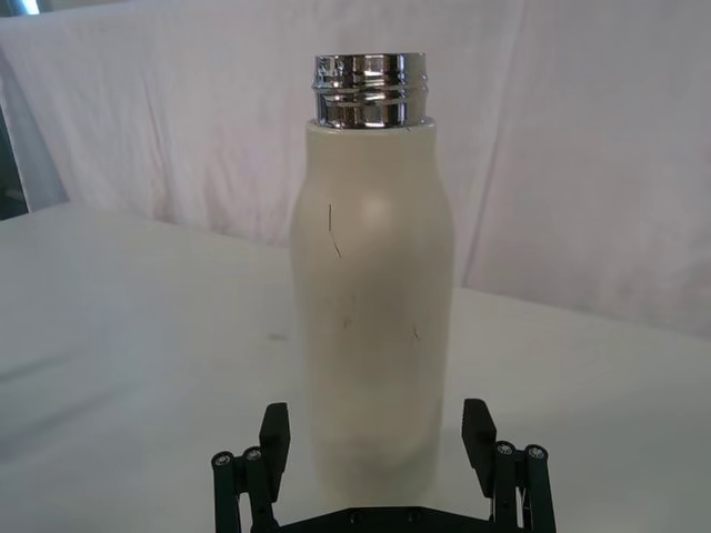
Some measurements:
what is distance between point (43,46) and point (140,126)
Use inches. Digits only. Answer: 9.2
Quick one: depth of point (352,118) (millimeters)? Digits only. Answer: 118
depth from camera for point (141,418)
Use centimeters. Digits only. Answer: 31.2
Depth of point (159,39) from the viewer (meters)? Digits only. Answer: 0.621
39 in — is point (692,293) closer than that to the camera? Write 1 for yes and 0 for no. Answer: 1
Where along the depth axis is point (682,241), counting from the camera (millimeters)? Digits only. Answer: 410
